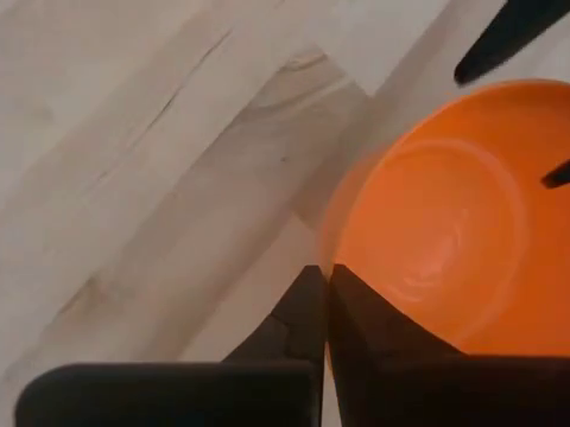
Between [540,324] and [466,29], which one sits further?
[466,29]

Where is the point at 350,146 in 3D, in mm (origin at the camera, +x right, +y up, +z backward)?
(34, 35, -200)

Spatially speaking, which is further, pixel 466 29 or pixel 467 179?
pixel 466 29

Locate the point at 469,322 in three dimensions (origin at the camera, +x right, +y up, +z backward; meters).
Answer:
(0.073, -0.043, -0.151)

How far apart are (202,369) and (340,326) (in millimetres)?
51

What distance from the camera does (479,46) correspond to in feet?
0.33

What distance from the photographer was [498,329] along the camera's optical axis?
150 millimetres

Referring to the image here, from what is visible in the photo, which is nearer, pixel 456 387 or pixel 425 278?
pixel 456 387

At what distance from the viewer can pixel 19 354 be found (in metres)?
0.15

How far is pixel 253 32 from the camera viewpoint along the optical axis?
0.19 m

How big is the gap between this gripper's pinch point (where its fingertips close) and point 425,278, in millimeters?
58

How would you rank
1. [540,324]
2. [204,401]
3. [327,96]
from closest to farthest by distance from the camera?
[204,401] < [540,324] < [327,96]

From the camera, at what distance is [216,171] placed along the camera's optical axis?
17.8 centimetres

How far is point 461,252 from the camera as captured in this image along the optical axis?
15.0cm

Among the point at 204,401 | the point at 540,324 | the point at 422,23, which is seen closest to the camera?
the point at 204,401

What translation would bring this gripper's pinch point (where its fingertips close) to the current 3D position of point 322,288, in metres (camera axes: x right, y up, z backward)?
(-0.003, 0.002, 0.021)

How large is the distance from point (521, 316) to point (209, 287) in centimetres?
12.8

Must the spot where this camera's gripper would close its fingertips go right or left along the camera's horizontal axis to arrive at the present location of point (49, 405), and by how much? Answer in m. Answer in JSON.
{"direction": "left", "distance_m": 0.033}

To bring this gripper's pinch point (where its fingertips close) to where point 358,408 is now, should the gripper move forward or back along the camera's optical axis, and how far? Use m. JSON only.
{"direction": "back", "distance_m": 0.039}

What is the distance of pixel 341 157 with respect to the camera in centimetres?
19.8

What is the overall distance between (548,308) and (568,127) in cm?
6.8

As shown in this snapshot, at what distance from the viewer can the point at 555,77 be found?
0.25 meters

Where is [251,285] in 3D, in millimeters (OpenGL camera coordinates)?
(-15, -33, -177)

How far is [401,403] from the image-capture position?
51 mm

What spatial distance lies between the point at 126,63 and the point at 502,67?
0.714 ft

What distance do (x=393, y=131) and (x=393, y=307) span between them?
0.15m

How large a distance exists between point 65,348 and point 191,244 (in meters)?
0.06
